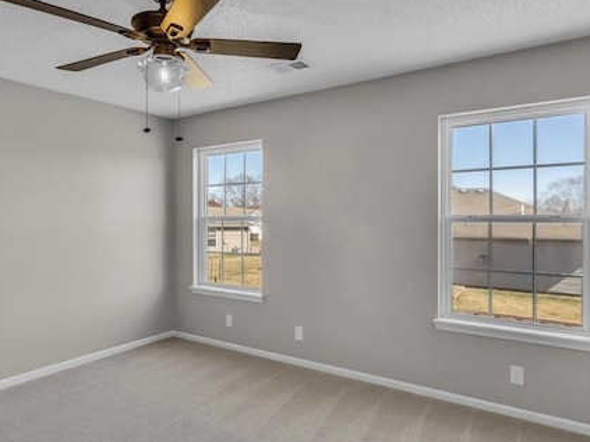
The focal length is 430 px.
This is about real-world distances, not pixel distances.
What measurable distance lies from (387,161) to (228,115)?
72.7 inches

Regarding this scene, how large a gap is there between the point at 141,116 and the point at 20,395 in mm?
2837

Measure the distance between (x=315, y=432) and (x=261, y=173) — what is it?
247 cm

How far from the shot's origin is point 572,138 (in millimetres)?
2886

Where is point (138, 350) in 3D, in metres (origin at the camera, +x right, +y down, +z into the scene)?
(-1.61, 1.33, 4.38)

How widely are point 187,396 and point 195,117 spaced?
290 cm

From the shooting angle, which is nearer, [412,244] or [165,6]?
[165,6]

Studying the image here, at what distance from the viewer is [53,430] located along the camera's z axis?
276 centimetres

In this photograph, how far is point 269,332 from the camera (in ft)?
13.8

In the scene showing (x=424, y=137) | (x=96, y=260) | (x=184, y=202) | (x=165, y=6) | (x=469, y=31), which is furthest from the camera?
(x=184, y=202)

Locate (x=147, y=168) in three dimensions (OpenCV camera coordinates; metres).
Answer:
(-1.61, -0.58, 4.65)

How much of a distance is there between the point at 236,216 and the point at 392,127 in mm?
1897

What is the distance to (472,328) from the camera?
313 cm

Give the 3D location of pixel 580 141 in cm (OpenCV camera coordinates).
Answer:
(185, -52, 286)

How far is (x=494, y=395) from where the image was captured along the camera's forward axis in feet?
10.1

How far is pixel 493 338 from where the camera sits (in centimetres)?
308

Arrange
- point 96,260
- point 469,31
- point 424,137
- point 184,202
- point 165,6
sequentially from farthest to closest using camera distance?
point 184,202 > point 96,260 > point 424,137 > point 469,31 > point 165,6

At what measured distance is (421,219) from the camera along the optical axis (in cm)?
337

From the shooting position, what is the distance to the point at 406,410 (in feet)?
10.1

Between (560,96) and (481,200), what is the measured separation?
819mm

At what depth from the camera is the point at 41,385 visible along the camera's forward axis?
3.47m

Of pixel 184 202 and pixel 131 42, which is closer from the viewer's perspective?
pixel 131 42

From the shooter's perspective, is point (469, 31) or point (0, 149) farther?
point (0, 149)
